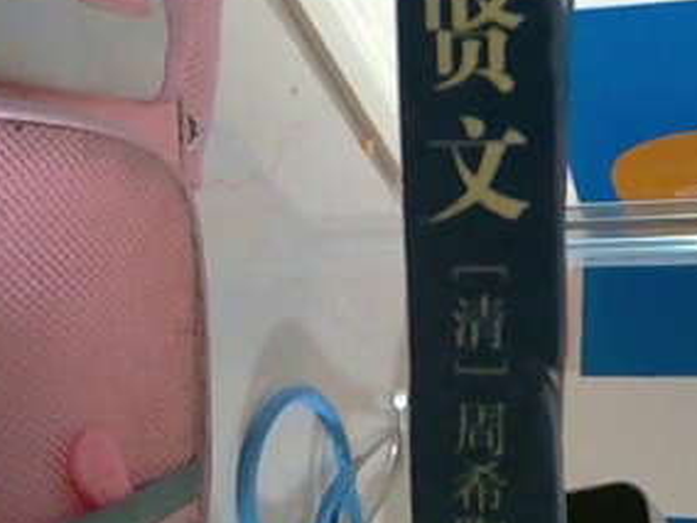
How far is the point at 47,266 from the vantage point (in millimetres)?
228

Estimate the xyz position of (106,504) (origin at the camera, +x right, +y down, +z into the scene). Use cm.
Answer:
(-5.5, 5.6, 23.5)

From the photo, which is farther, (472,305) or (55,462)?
(55,462)

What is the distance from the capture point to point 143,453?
0.826ft

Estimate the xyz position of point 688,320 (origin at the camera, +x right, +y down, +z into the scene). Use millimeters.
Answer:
(276, 48, 758)

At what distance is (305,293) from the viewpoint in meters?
0.579

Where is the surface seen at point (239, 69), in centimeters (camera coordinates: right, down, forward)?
(-5.5, -10.0, 51.2)

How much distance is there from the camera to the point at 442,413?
0.057 metres

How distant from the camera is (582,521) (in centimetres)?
21.5

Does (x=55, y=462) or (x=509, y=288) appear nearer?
(x=509, y=288)

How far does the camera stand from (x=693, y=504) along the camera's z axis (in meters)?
0.701

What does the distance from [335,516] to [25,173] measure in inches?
15.98

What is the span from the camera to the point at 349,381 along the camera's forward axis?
2.104 ft

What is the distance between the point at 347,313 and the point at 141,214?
1.281ft

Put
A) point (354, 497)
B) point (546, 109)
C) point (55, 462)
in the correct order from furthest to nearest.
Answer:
point (354, 497) > point (55, 462) > point (546, 109)

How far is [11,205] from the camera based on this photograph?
21.7cm

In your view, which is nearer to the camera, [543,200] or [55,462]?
[543,200]

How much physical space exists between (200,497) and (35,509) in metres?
0.056

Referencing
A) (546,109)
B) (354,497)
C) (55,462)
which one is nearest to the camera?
(546,109)

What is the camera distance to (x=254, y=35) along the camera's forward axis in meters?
0.528

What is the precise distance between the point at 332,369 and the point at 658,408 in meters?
0.285

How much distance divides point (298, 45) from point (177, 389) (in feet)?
1.165

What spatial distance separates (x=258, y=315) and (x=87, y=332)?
28.6 cm
